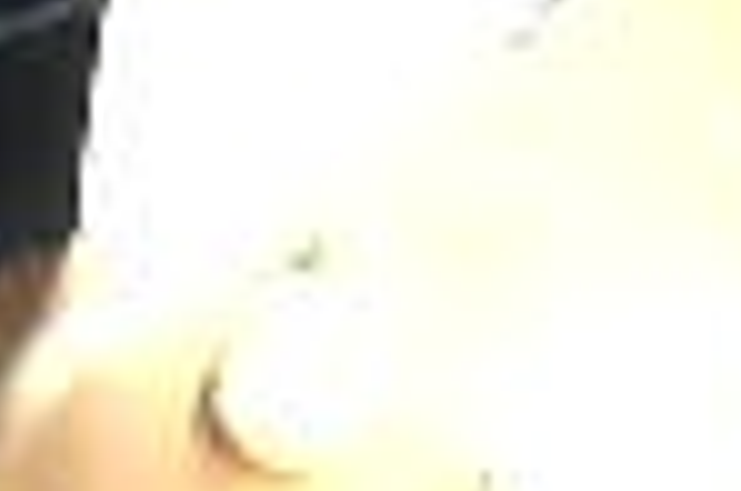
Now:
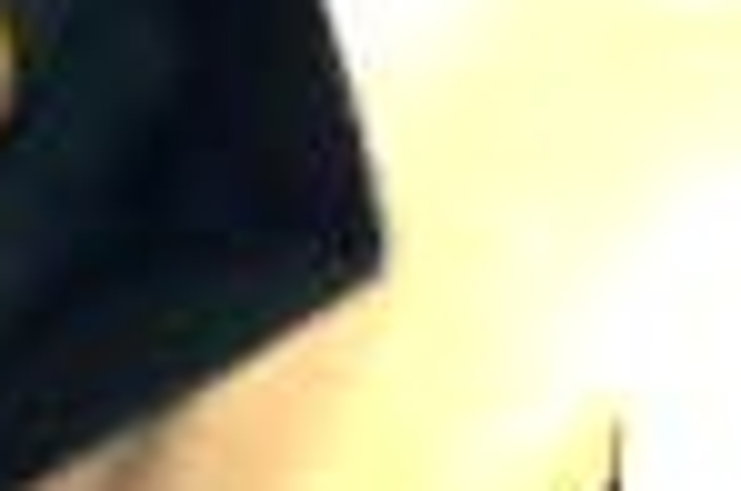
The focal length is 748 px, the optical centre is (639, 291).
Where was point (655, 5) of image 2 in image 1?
[492, 56]
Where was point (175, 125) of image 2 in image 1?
[6, 151]
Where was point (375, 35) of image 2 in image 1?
[210, 75]
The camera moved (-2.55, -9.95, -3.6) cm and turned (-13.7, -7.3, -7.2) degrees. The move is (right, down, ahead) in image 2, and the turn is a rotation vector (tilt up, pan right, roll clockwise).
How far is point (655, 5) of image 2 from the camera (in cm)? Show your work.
Same point in image 1: (492, 56)
Lens distortion: too large to triangulate
Estimated depth: about 53.1 cm
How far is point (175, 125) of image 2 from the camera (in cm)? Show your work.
Same point in image 1: (6, 151)
Lens distortion: too large to triangulate
Estimated depth: about 35.9 cm
